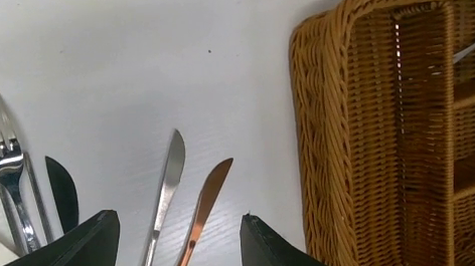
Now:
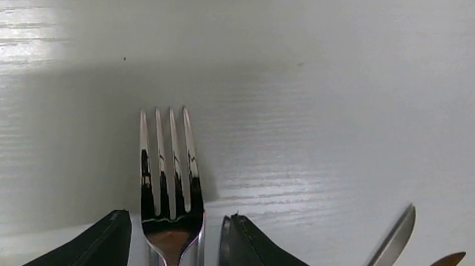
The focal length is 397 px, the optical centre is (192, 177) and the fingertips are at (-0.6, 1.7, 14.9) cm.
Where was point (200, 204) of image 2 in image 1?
[19, 146]
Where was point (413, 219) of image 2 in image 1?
[181, 142]
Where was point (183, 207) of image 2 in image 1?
[8, 149]
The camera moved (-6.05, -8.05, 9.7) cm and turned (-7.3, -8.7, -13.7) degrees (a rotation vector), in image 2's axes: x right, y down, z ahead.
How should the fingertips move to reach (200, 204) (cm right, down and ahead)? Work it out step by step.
In image 1: (19, 146)
Lens distortion: small
Without the rotation = (19, 146) rotated by (7.3, 8.7, 13.7) degrees = (101, 65)
Parallax in y = 65 - 204 = -139 px
Pixels from centre = 65 - 177 = -112 px
Depth = (focal length * move down - pixels from centre * move ahead) / parallax = (397 * (-8.05) - (-112) * 9.7) / (-139) = (-3195.85 - (-1086.4)) / (-139) = -2109.45 / (-139) = 15.2 cm
Right of the camera = (x - centre x) * depth / focal length = (200 - 192) * 15.2 / 397 = 0.3 cm
Down from the camera = (y - centre y) * depth / focal length = (204 - 177) * 15.2 / 397 = 1.0 cm
Offset = (right, down, depth) - fingertips = (0.3, 1.0, 15.2) - (-0.6, 1.7, 14.9) = (0.9, -0.7, 0.3) cm
Between the fingers? maybe
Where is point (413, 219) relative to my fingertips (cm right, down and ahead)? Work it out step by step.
In image 1: (181, 142)
Lens distortion: small
Without the rotation = (181, 142) rotated by (7.3, 8.7, 13.7) degrees = (256, 96)
Parallax in x = 256 - 413 = -157 px
Pixels from centre = 256 - 192 = 64 px
Depth = (focal length * move right - pixels from centre * move ahead) / parallax = (397 * (-6.05) - 64 * 9.7) / (-157) = (-2401.85 - 620.8) / (-157) = -3022.65 / (-157) = 19.3 cm
Right of the camera = (x - centre x) * depth / focal length = (413 - 192) * 19.3 / 397 = 10.7 cm
Down from the camera = (y - centre y) * depth / focal length = (219 - 177) * 19.3 / 397 = 2.0 cm
Offset = (right, down, depth) - fingertips = (10.7, 2.0, 19.3) - (-0.6, 1.7, 14.9) = (11.3, 0.3, 4.4) cm
Between the fingers? no
